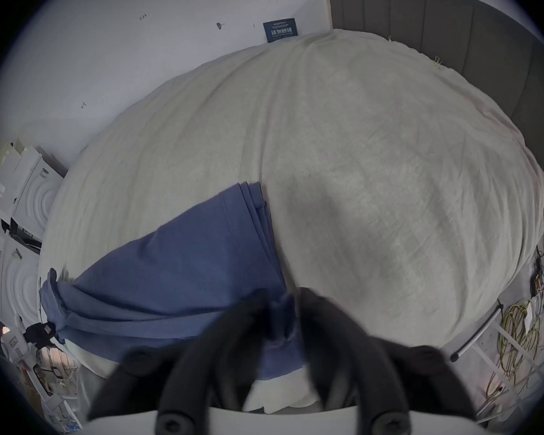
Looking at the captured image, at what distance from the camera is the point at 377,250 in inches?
5.01

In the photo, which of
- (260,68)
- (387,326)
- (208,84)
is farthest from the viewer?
(208,84)

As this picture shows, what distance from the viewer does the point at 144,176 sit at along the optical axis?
246 mm

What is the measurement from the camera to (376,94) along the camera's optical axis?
0.205 metres

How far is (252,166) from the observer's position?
7.53 inches

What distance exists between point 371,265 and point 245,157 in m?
0.173

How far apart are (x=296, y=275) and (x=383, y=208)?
96 millimetres

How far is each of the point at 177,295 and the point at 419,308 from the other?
22.1cm

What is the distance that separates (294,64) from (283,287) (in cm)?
43.3

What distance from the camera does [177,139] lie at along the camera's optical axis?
264 mm

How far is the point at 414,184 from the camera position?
13.9 centimetres

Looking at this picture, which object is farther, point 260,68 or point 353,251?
point 260,68

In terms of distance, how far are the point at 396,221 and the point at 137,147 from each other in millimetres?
474

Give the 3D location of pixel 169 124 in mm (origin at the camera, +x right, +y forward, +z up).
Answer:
(-217, 304, 193)

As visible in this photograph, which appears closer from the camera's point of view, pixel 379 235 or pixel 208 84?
pixel 379 235

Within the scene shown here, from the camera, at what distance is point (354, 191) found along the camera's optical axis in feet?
0.498

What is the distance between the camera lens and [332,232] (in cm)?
14.2

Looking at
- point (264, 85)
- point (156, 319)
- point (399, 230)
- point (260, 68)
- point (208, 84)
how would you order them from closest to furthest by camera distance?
1. point (399, 230)
2. point (156, 319)
3. point (264, 85)
4. point (260, 68)
5. point (208, 84)

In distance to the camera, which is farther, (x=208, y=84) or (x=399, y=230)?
(x=208, y=84)

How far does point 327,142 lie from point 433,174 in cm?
12.6

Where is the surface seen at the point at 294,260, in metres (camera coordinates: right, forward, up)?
(0.018, 0.141, -0.035)

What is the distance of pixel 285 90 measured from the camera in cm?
24.9

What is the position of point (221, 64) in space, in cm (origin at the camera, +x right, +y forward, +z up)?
(-19.3, 48.1, 56.2)
